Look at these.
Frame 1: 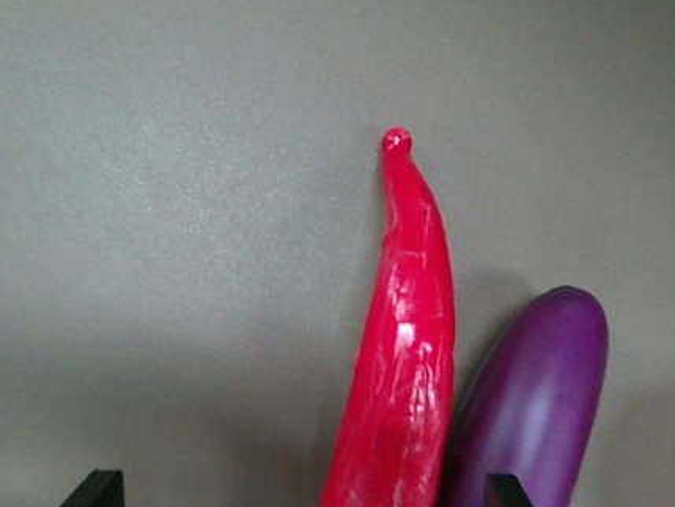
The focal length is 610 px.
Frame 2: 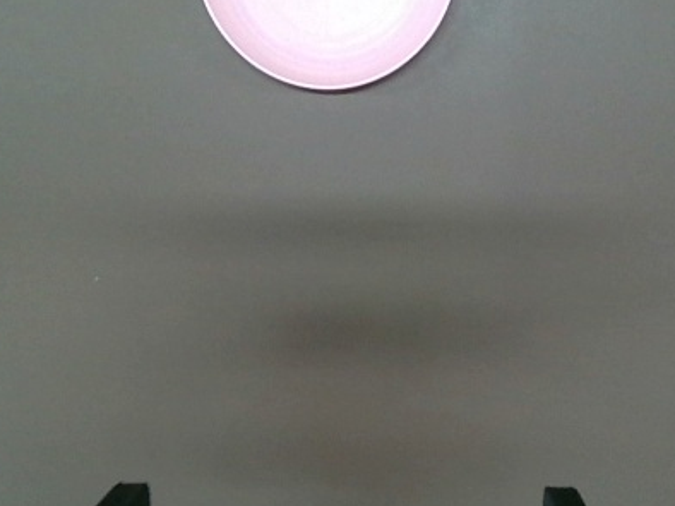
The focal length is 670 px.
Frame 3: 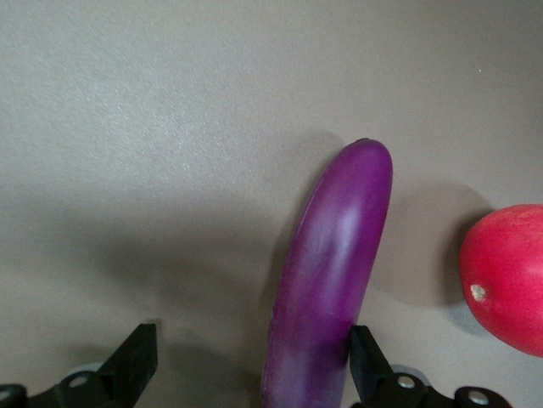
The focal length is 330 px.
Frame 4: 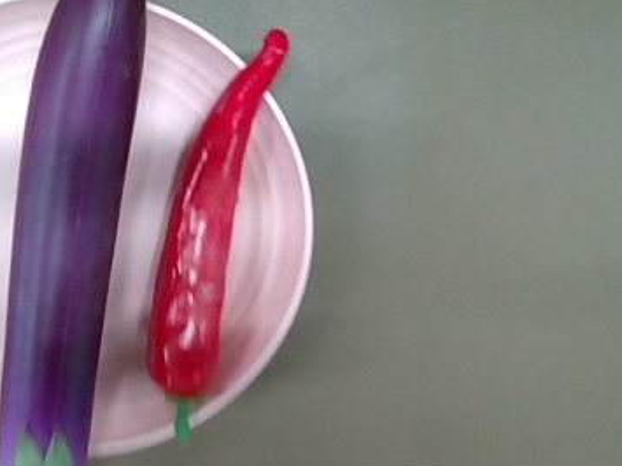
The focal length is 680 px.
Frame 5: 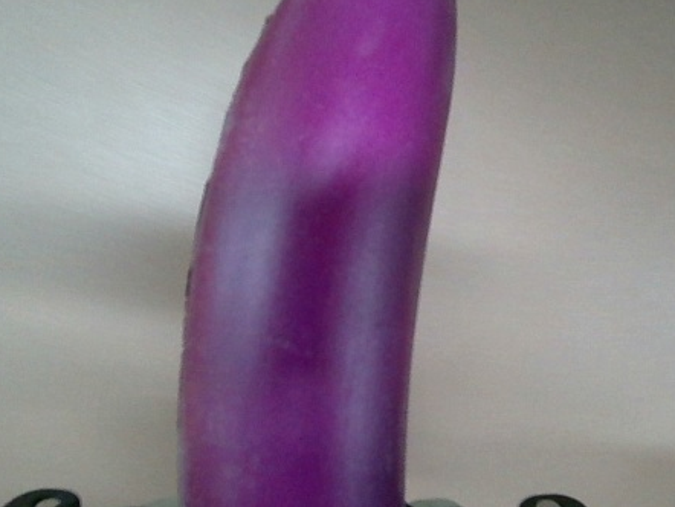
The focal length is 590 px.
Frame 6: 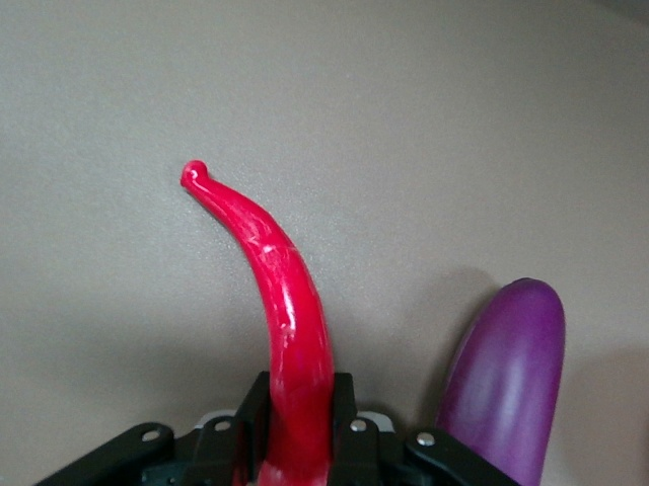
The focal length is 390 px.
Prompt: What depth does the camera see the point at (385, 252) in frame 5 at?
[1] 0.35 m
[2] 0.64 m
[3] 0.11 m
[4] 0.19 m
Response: [3]

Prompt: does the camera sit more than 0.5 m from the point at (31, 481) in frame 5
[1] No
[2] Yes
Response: [1]

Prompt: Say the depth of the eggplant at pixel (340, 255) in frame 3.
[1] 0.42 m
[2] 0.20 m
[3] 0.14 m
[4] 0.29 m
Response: [3]

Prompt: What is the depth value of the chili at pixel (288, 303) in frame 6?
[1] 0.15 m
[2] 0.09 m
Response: [1]

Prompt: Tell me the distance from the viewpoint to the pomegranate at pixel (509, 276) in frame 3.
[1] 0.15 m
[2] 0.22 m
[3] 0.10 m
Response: [1]

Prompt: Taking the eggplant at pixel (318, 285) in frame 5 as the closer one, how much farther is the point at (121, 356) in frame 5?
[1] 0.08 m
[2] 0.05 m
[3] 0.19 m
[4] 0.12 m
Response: [4]

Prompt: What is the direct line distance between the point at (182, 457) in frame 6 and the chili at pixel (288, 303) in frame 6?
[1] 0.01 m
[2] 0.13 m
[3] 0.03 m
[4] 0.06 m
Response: [4]

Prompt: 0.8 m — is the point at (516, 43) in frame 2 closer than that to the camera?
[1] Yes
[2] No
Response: [1]

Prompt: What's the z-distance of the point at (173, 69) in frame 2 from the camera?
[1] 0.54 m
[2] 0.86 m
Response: [1]

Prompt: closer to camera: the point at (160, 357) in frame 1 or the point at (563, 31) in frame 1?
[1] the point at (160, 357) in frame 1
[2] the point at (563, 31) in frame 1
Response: [1]

